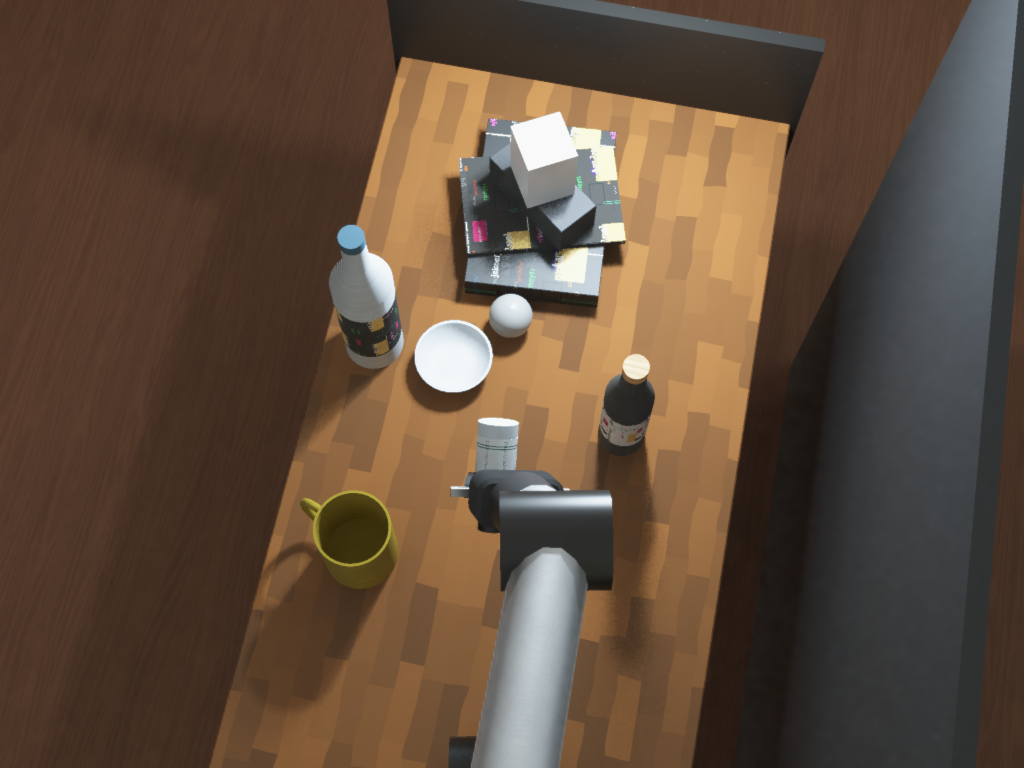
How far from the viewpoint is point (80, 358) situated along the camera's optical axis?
2.81m

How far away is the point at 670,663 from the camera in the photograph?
1.72 meters

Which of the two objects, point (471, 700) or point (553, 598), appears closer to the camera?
point (553, 598)

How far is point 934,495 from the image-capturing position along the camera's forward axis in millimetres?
1427

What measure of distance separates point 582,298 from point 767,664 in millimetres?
822

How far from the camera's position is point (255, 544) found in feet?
8.76

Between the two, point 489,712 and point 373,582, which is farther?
point 373,582

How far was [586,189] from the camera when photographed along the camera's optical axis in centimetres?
190.0

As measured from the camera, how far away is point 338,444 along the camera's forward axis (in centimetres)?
181.9

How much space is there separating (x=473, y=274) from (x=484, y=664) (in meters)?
0.50

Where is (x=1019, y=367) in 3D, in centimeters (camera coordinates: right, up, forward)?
(99.8, 3.2, 280.3)

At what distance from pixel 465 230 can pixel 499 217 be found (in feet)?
0.16

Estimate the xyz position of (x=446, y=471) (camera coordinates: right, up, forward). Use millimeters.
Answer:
(-83, -111, 1806)

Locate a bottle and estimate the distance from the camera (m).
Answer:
(365, 302), 1.676 m

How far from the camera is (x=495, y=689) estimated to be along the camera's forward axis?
3.872ft

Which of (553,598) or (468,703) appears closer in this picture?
(553,598)

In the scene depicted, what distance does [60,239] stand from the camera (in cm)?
289.9

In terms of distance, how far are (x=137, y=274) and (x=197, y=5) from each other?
652mm
